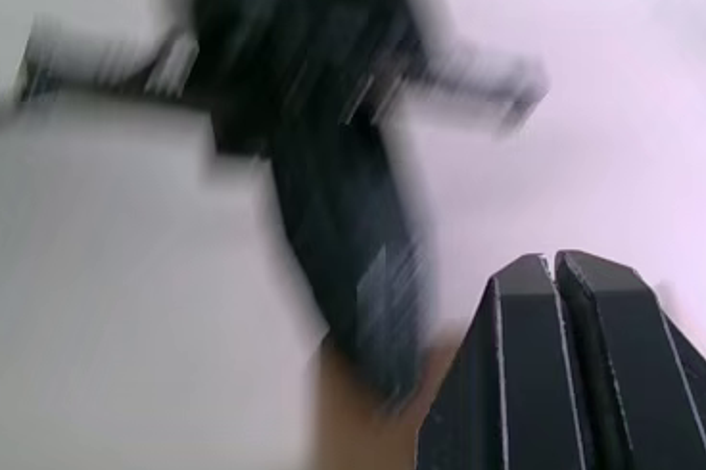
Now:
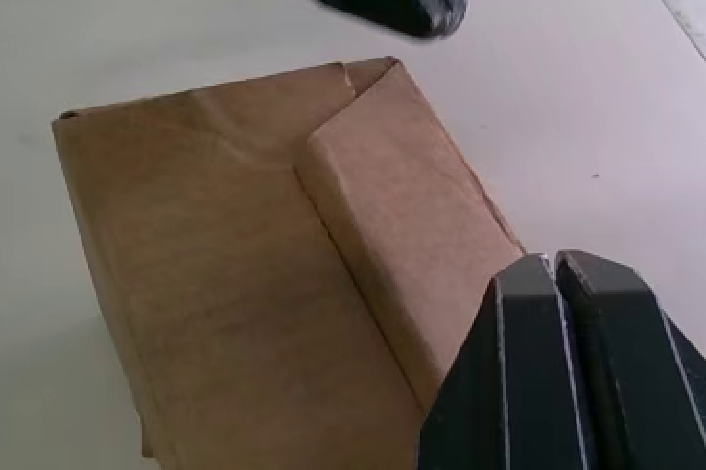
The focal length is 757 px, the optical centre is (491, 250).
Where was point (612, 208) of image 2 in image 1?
out of view
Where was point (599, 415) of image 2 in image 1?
on the gripper
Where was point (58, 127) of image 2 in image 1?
[322, 413]
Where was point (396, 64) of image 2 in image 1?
hidden
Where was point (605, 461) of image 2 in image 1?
on the gripper
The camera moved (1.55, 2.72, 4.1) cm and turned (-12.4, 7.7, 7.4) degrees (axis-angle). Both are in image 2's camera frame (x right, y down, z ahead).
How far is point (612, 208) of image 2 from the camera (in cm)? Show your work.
Same point in image 1: out of view, so can't triangulate
Depth ≈ 22.4 cm
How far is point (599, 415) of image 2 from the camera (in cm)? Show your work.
Same point in image 1: it moves with the camera, so can't triangulate
Depth ≈ 6.7 cm
